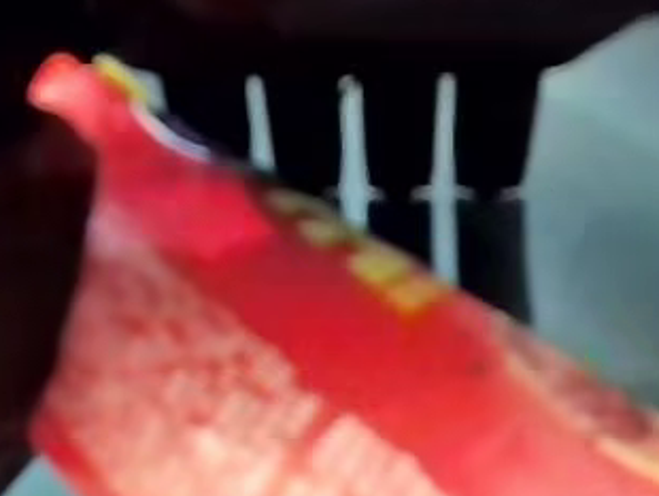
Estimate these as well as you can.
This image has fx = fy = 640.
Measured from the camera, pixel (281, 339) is 3.4 in away.
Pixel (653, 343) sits 8.2 in from the camera.
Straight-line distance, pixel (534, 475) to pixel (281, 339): 1.4 in.
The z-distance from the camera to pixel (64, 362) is 3.6 in.
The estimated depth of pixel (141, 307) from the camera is 3.6 in.
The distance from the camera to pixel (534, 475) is 2.9 in.
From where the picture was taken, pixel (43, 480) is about 9.1 in away.
